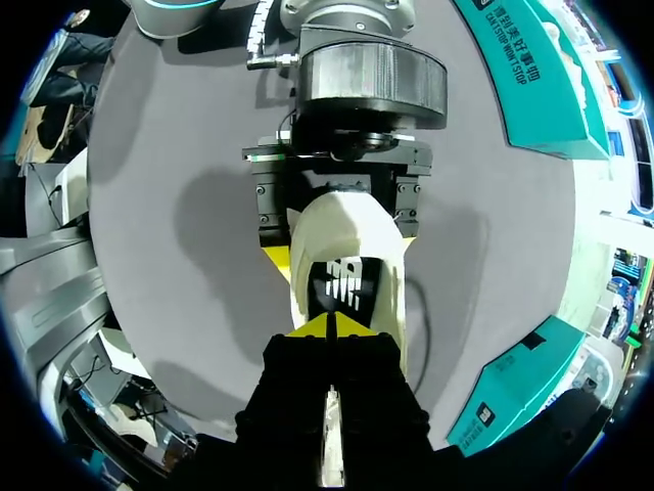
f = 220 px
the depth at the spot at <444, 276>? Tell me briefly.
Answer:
About 23.3 centimetres from the camera.
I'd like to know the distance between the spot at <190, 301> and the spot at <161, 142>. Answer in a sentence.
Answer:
I'd say 18.1 centimetres.
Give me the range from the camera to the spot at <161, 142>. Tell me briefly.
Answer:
Close to 16.7 centimetres.
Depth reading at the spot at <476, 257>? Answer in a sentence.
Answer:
I'd estimate 23.5 centimetres.
